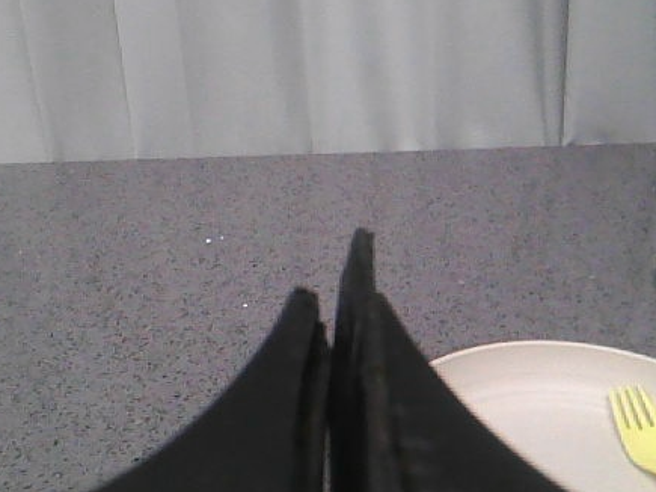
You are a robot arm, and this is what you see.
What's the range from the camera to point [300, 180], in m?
Around 0.713 m.
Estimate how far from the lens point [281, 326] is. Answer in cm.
About 11.0 cm from the camera.
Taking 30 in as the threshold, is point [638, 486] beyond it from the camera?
No.
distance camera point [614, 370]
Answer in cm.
Estimated at 41.1 cm.
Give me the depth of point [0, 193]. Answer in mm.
716 mm.
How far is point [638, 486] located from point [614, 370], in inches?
Looks like 2.5 in.
